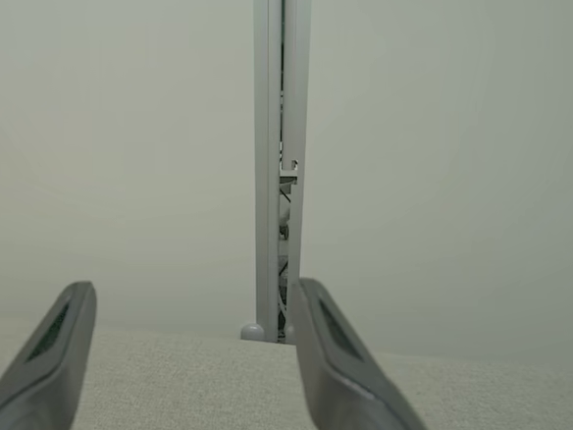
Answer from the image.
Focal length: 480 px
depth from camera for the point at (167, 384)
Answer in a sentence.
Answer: Along the camera's viewing axis, the point at (167, 384) is 38.5 centimeters out.
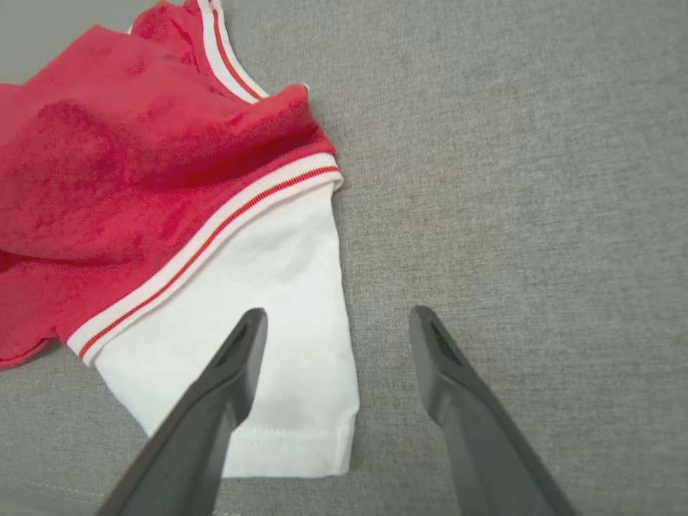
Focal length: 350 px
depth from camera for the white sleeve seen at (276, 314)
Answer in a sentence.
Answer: Along the camera's viewing axis, the white sleeve seen at (276, 314) is 14.0 centimeters out.
